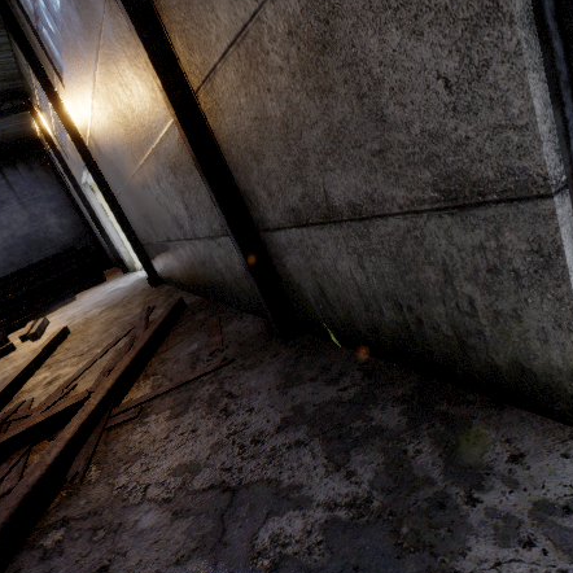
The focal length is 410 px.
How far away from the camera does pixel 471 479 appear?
1.96 metres

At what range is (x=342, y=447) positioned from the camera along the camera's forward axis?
254cm

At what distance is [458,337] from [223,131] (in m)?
2.58

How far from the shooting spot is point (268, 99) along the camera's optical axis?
9.25 ft

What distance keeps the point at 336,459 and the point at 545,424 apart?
1.15 m

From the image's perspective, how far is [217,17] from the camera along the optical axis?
2864 millimetres

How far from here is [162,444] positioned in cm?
352

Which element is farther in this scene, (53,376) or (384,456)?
(53,376)

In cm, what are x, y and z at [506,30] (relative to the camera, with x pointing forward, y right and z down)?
(141, 75, -87)

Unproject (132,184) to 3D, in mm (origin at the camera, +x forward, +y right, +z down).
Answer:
(8145, -2939, -1942)

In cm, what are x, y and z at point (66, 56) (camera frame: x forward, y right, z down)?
(734, -373, -391)

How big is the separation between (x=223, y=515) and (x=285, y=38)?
9.13 ft

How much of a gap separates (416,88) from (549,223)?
2.62 ft

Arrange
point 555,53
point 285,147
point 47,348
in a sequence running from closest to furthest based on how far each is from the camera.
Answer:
point 555,53 < point 285,147 < point 47,348

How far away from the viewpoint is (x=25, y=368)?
305 inches

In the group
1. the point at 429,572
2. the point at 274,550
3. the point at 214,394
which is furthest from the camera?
the point at 214,394

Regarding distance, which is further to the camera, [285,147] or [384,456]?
[285,147]

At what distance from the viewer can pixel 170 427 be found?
3.74 metres

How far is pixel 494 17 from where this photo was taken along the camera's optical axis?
56.2 inches

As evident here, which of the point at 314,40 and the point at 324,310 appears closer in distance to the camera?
the point at 314,40

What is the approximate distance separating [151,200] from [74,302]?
35.9ft

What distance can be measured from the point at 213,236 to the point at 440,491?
13.8 ft

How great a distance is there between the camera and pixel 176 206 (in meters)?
6.21
